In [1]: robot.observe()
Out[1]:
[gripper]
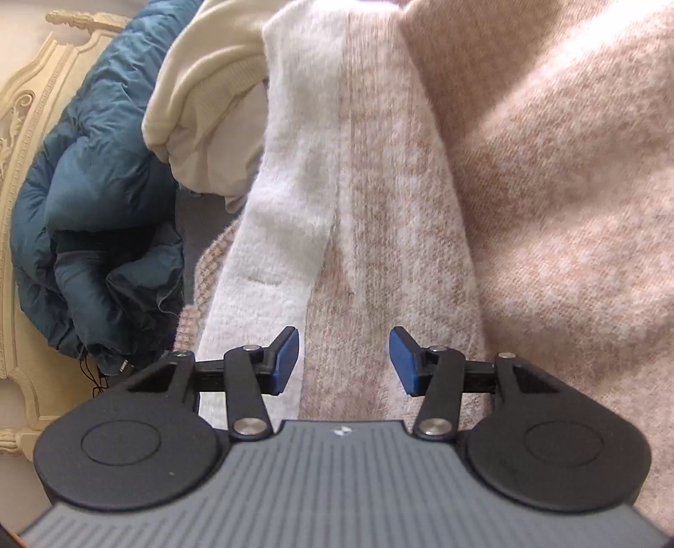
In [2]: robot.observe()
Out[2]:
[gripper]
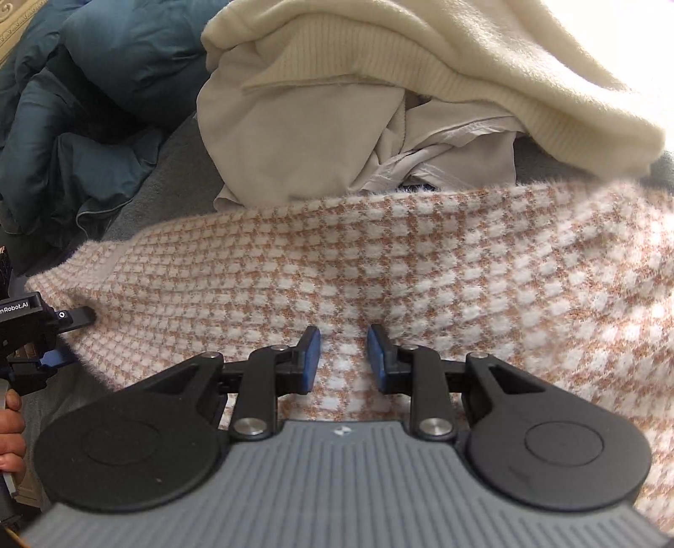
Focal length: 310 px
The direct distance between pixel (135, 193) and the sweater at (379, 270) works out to 15 inches.
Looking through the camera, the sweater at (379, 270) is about 6 inches away.
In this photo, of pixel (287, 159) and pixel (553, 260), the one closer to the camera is pixel (553, 260).
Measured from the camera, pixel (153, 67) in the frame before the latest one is 20 inches away.
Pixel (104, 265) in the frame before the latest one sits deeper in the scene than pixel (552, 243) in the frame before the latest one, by 16 inches.
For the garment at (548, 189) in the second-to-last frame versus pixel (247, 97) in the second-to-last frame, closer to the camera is the garment at (548, 189) in the second-to-last frame.
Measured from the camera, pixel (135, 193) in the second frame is 14 inches away.
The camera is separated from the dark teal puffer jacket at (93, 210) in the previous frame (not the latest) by 18 inches.
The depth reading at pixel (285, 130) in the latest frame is 8 inches.
